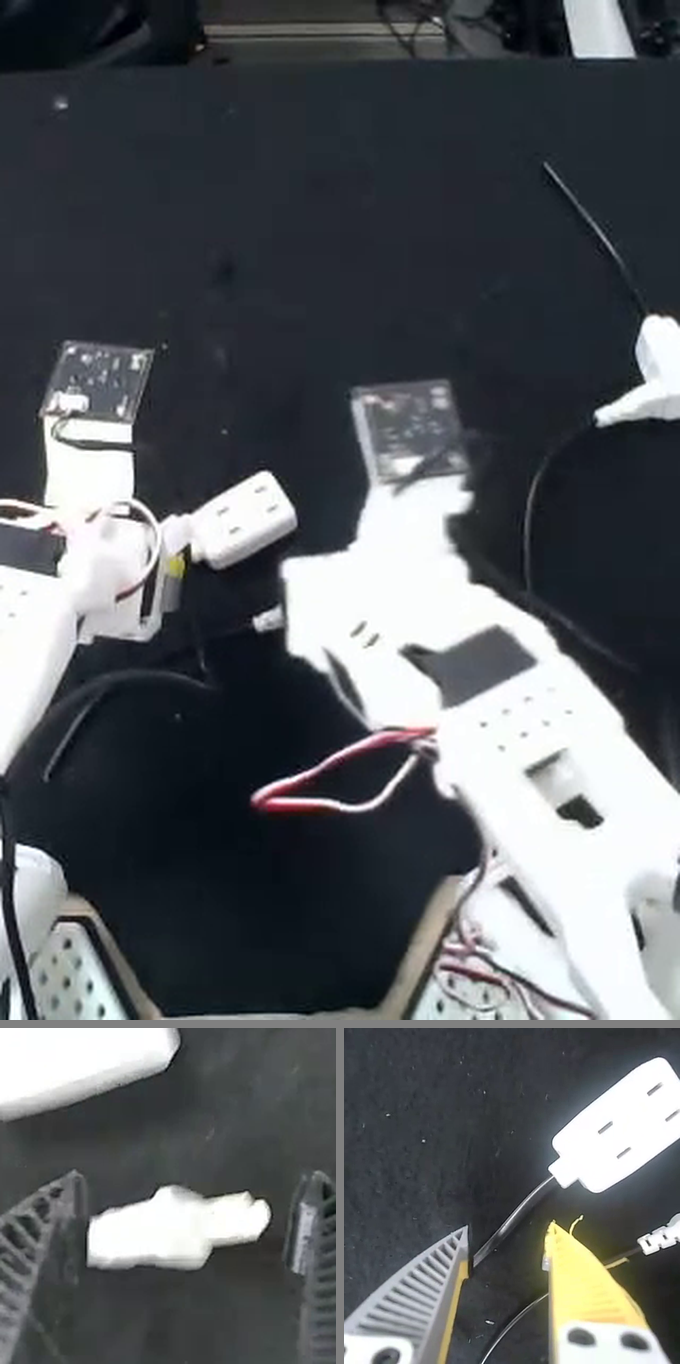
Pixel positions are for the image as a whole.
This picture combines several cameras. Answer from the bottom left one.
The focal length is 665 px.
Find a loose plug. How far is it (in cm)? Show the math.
Location: (181, 1228)
Opposite edges: (178, 1269), (179, 1187)
Apparent size = sqrt((179 - 178)^2 + (1269 - 1187)^2) = 82 px
Actual size ≈ 1.9 cm
Depth = focal length * actual size / apparent size = 665 * 1.9 / 82 = 15.4 cm
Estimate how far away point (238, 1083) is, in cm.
15.9
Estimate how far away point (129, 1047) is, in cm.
14.8
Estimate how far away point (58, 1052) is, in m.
0.151
